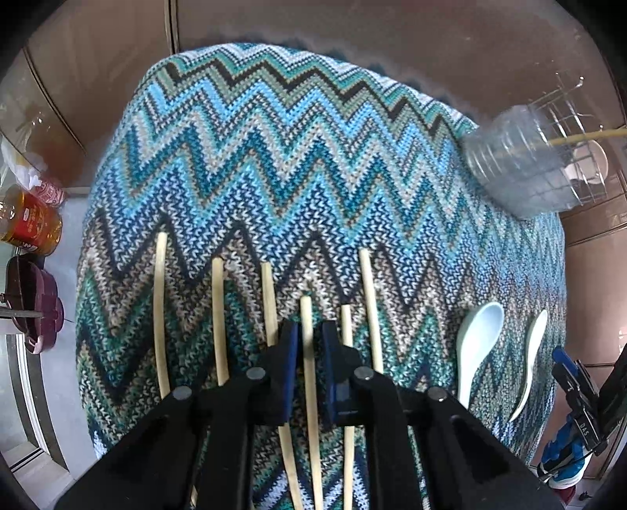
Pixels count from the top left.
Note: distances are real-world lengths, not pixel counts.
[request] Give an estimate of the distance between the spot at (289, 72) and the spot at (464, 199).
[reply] 0.187 m
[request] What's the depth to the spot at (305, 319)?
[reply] 0.122 m
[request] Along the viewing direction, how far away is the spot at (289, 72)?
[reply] 0.154 m
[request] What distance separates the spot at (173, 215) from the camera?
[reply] 0.112 m
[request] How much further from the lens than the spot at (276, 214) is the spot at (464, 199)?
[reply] 0.046 m
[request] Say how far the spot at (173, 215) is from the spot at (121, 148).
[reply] 0.063 m
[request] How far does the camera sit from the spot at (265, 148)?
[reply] 0.136 m
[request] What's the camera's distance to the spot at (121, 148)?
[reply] 0.101 m
